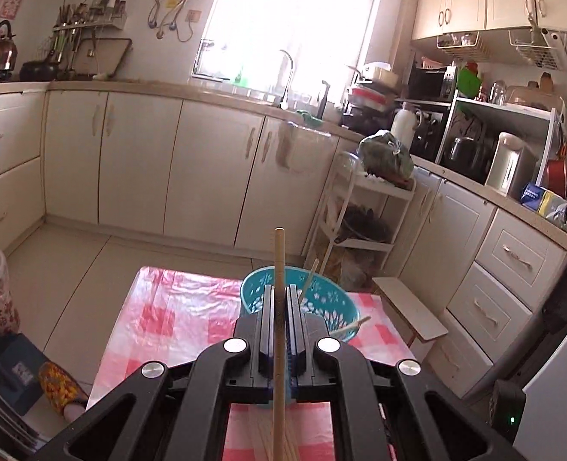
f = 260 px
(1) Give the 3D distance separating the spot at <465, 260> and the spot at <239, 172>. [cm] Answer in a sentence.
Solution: distance from the spot at <465, 260> to the spot at <239, 172> is roughly 101.0 cm
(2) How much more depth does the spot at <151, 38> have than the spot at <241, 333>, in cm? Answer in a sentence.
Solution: Seen from the camera, the spot at <151, 38> lies further off than the spot at <241, 333> by about 104.1 cm.
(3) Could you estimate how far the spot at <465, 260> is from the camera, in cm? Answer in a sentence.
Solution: In camera coordinates, the spot at <465, 260> has a depth of 81.5 cm.
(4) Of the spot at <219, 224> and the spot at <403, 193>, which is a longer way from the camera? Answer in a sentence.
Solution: When the spot at <219, 224> and the spot at <403, 193> are compared by camera distance, the farther is the spot at <219, 224>.
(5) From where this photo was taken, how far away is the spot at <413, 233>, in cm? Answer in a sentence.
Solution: Seen from the camera, the spot at <413, 233> lies at a depth of 111.0 cm.
